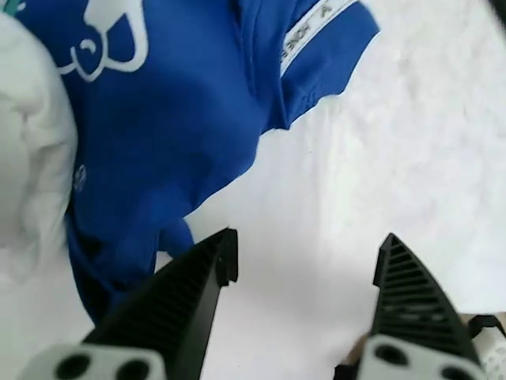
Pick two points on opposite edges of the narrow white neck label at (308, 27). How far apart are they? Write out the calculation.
True size ≈ 1.0 cm
Edges: (300, 19), (316, 35)
Size in the image = √((316 - 300)² + (35 - 19)²) = 23 px
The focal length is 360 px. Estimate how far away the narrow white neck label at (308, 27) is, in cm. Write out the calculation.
Distance = focal length × true size / size in the image = 360 × 1.0 / 23 = 15.7 cm
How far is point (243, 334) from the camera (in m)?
0.265
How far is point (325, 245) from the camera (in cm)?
23.3
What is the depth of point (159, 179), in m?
0.147
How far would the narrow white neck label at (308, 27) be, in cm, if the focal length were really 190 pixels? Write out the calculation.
Distance = focal length × true size / size in the image = 190 × 1.0 / 23 = 8.3 cm
